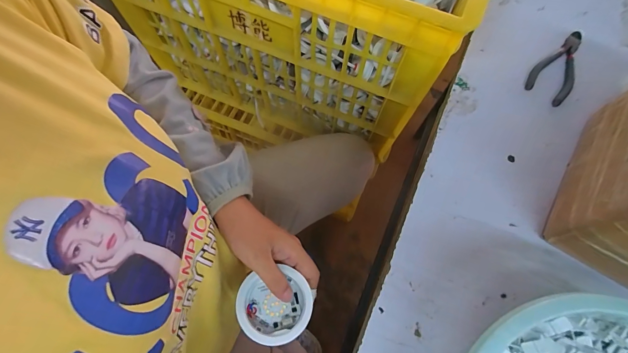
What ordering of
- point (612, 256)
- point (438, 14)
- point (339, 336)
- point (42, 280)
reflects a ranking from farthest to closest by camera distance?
point (339, 336) → point (438, 14) → point (612, 256) → point (42, 280)

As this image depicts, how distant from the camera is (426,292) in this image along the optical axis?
31.9 centimetres

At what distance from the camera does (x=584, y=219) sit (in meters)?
0.29

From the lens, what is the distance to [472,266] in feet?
1.08

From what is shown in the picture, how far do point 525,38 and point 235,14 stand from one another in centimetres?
43.0

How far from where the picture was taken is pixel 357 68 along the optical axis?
52.7 cm

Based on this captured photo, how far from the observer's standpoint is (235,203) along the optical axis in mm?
321

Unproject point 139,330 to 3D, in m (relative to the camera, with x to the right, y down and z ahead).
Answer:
(-0.109, 0.096, 0.198)

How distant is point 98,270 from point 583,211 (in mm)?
389

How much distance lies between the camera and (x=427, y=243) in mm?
337

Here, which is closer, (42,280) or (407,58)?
(42,280)

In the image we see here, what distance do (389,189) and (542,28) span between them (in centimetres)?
80.3

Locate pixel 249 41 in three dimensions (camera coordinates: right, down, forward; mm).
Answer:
(-113, -237, 556)

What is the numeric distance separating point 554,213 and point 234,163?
1.112ft

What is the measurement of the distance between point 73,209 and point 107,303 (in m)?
0.06

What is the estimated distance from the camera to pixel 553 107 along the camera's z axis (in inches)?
15.64

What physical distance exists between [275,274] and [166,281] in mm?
109

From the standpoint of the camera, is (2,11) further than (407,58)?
No

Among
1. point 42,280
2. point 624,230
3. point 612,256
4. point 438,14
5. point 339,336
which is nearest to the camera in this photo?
point 42,280

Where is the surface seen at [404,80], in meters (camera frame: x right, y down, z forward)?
(0.141, -0.149, 0.492)

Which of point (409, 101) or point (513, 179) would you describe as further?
point (409, 101)

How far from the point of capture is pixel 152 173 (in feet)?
0.72

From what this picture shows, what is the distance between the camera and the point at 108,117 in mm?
208
